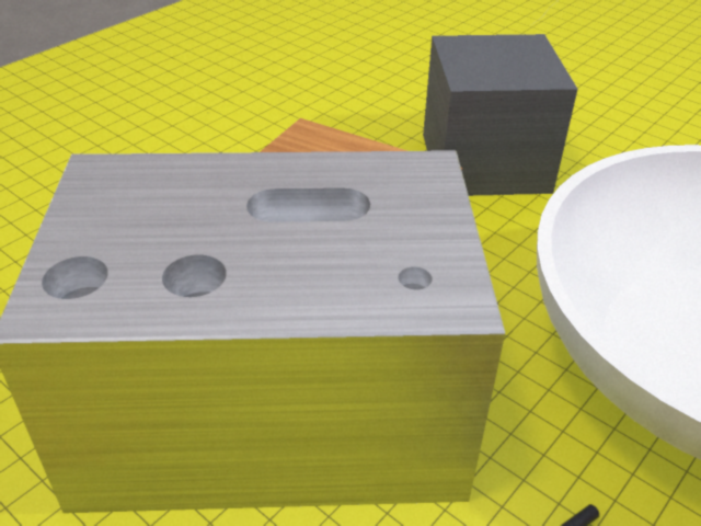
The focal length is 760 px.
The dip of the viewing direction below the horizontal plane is 41 degrees.
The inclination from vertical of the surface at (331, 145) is 90 degrees.
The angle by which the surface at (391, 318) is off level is 0 degrees.
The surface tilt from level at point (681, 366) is 0 degrees.
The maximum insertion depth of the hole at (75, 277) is 0.01 m.
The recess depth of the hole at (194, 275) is 0.01 m.
